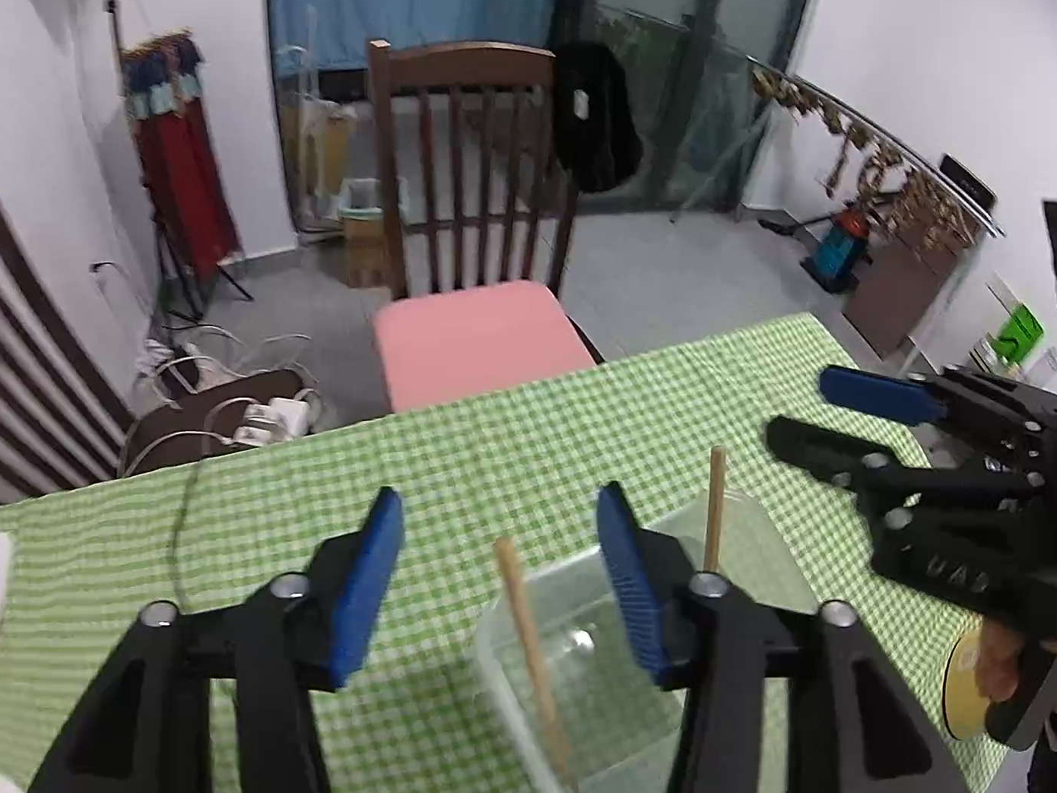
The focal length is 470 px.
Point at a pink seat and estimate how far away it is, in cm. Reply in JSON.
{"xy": [470, 342], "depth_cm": 84.9}
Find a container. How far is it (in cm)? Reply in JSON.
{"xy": [622, 726], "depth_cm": 26.8}
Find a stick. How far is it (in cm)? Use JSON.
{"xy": [508, 562], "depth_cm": 16.4}
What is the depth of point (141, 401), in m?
1.081
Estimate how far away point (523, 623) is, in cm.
16.5
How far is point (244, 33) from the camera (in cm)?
92.3
